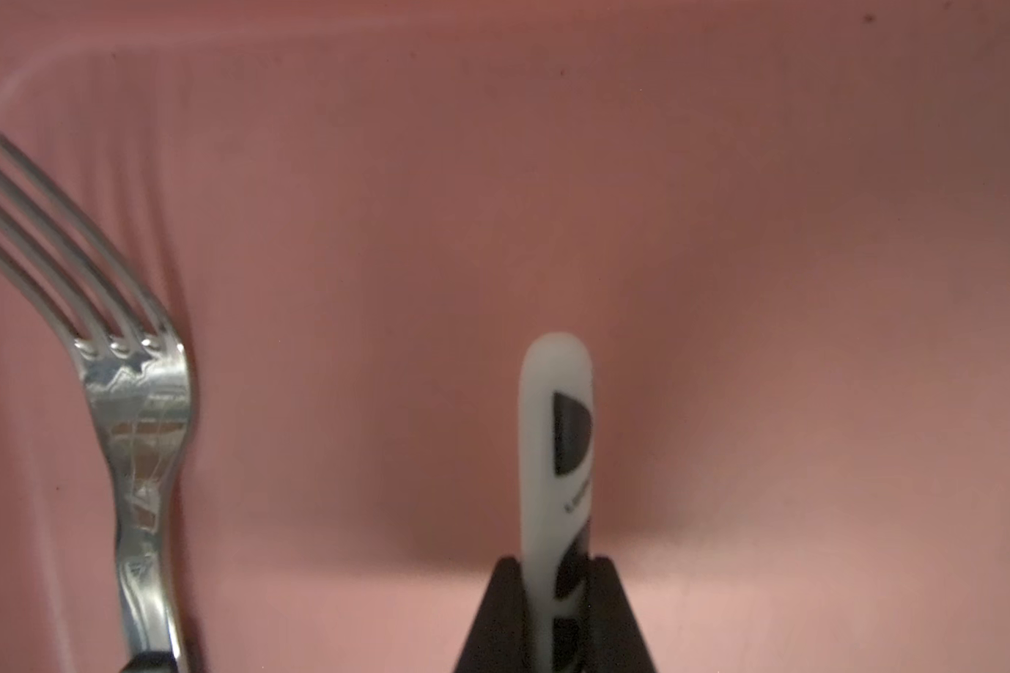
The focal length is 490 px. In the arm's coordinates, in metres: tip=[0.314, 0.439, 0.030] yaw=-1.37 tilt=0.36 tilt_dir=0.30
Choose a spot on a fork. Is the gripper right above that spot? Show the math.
Fork: at (138, 416)
Where the gripper would land: (554, 586)
Error right in the picture ~ -0.091 m
Error up in the picture ~ 0.027 m
Picture right, in the arm's axes = (cos(yaw), sin(yaw)) = (cos(-1.37), sin(-1.37)) = (0.199, -0.980)
Picture up, in the arm's axes = (-sin(yaw), cos(yaw)) = (0.980, 0.199)
Move = error right * picture right + error up * picture up = -0.091 * (0.199, -0.980) + 0.027 * (0.980, 0.199) = (0.008, 0.095) m
Target = tip + move = (0.314, 0.439) + (0.008, 0.095) = (0.322, 0.534) m
Distance to move = sqrt(0.008**2 + 0.095**2) = 0.095 m
Lined up (within 0.02 m)? 0.095 >= 0.02, so no
